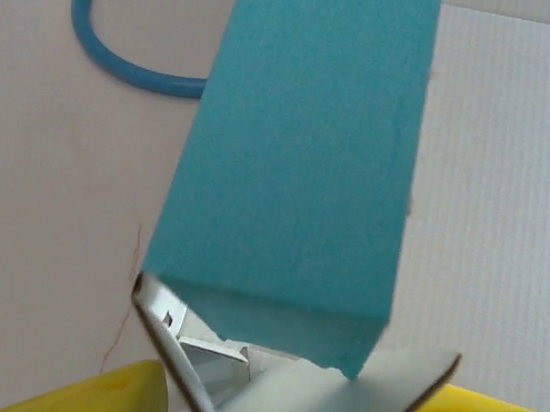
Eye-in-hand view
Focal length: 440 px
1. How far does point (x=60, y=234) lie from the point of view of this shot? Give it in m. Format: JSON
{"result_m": 0.182}
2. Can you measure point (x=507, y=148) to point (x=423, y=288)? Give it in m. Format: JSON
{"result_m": 0.084}
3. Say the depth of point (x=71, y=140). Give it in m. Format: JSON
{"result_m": 0.200}
